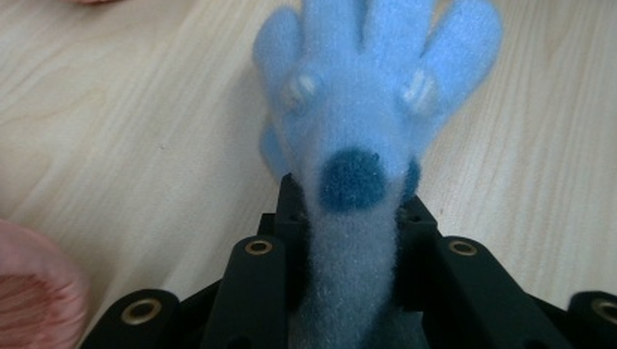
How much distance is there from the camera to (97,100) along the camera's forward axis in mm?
125

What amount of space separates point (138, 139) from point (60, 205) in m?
0.034

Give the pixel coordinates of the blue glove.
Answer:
(369, 109)

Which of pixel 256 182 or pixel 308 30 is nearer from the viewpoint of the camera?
pixel 308 30

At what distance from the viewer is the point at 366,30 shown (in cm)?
8.7

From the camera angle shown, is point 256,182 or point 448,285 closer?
point 448,285

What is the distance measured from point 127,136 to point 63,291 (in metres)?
0.058

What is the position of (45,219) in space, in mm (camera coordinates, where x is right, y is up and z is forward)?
(-89, -15, 110)

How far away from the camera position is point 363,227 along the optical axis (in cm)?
7.6

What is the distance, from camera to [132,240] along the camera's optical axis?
11.0 cm

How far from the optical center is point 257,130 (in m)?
0.127

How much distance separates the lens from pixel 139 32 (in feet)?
0.449

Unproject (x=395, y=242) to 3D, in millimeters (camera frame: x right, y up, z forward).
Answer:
(21, -16, 77)

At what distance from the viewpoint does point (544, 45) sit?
15.4 cm

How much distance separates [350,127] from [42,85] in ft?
0.406

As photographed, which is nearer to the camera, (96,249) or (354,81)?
(354,81)

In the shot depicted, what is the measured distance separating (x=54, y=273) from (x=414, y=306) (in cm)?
9.3

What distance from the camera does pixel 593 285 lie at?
0.387ft
